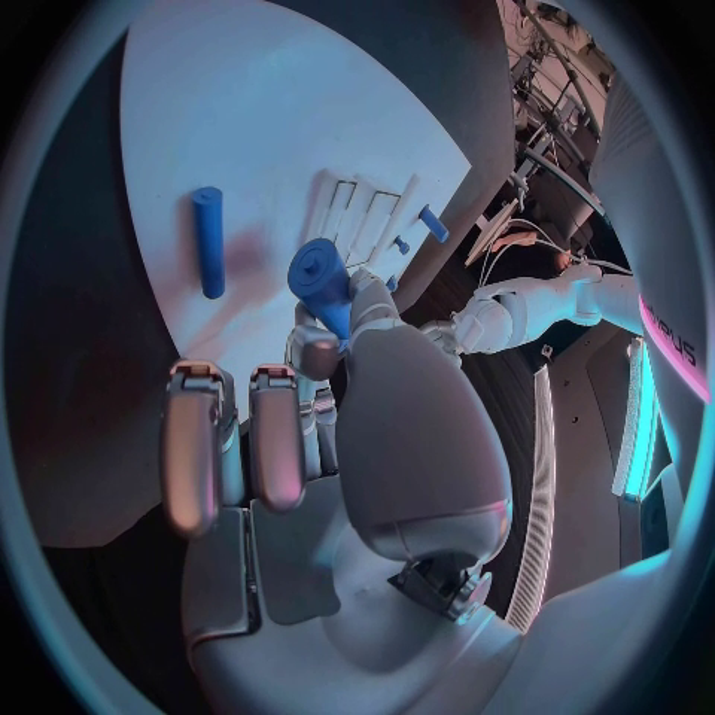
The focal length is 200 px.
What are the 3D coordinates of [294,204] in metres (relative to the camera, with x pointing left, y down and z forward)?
(0.037, -0.079, 0.112)

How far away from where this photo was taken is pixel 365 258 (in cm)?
19.3

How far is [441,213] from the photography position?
30.9 cm

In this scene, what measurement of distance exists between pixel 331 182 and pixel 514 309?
1.305 feet

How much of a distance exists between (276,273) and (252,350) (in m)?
0.082

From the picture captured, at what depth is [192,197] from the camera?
0.064m

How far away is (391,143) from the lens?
0.122 meters

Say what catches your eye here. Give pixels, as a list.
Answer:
- blue peg (319, 283)
- board (224, 119)

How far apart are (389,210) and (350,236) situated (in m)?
0.041

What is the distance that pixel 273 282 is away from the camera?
150 millimetres

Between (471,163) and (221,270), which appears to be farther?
(471,163)

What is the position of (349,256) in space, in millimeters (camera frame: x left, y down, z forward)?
(2, -73, 172)

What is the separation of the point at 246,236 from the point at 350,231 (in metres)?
0.082

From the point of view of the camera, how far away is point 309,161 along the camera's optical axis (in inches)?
3.78

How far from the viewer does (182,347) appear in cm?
11.7

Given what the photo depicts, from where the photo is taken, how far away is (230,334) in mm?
152

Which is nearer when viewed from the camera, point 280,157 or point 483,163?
point 280,157

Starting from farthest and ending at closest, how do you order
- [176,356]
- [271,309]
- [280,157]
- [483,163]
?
[483,163] → [271,309] → [176,356] → [280,157]
